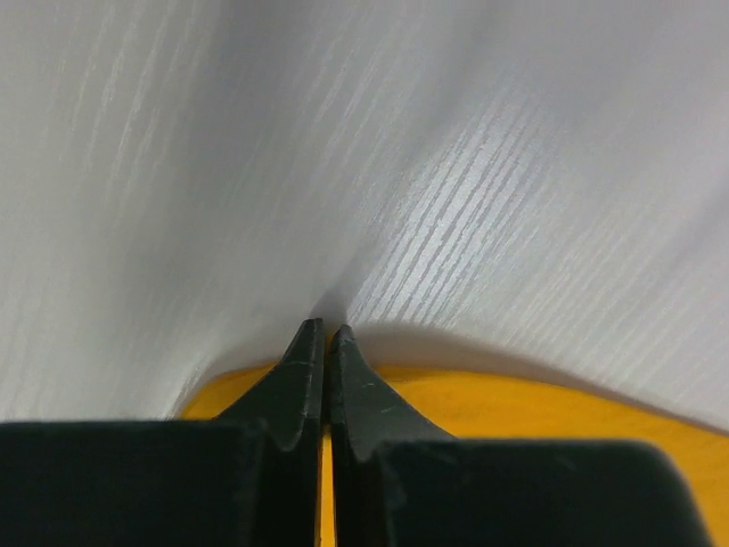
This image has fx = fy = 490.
Query: What's the camera depth reading for the spot at (x=628, y=32)? Roughly is fine.
Result: ~0.12 metres
Query: From where the camera sits, does the spot at (x=190, y=323) lie nearer than the spot at (x=541, y=66)? (Y/N)
Result: N
Query: From where this photo was taken, how far away is the spot at (x=297, y=270)? Roughly is fine.
Result: ~0.14 metres
Query: Kindly provide the distance between the spot at (x=206, y=188) and the spot at (x=628, y=32). Roughly is fine.
Result: ~0.11 metres
